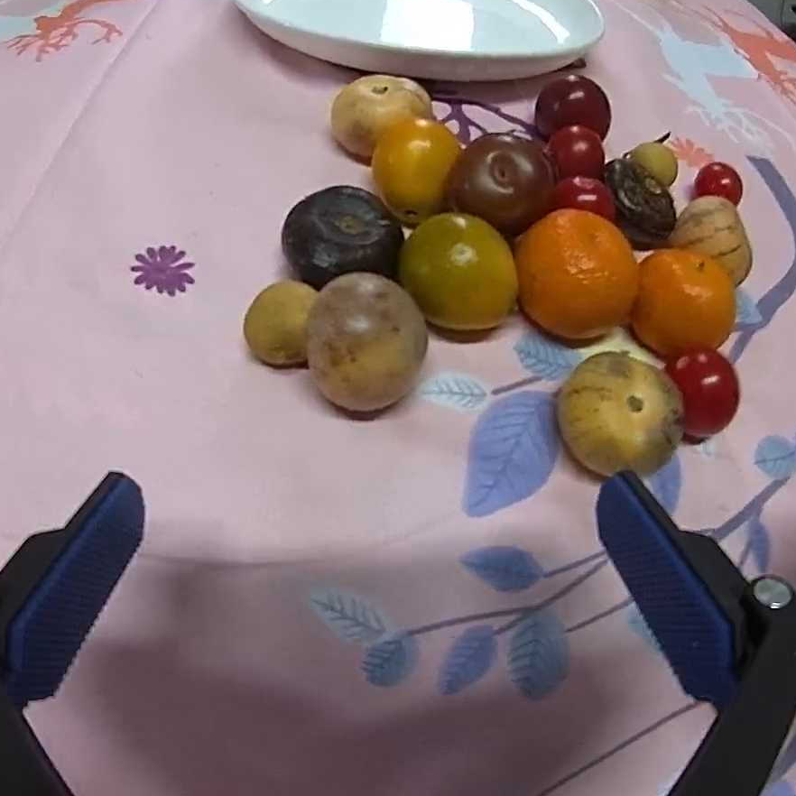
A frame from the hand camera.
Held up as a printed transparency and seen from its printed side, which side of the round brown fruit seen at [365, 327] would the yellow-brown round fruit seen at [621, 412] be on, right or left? Right.
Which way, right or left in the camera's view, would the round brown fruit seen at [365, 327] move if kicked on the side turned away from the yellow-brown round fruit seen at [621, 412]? Right.
